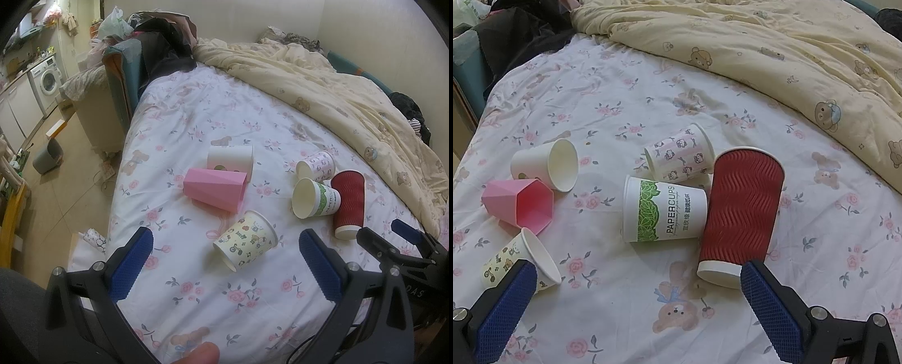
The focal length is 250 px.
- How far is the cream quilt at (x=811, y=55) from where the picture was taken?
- 456 millimeters
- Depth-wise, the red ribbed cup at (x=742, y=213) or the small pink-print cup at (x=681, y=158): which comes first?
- the red ribbed cup
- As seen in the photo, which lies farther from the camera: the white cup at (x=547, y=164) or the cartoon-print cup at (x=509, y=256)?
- the white cup
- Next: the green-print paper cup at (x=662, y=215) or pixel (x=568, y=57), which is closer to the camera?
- the green-print paper cup at (x=662, y=215)
